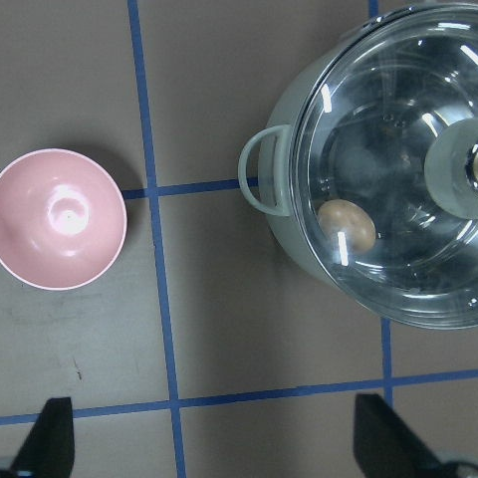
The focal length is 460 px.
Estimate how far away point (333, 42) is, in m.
0.470
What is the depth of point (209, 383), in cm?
51.6
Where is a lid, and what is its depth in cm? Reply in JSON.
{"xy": [391, 174], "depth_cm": 44.7}
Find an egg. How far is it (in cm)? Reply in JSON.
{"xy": [338, 214], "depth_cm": 41.9}
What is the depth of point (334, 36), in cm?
47.0
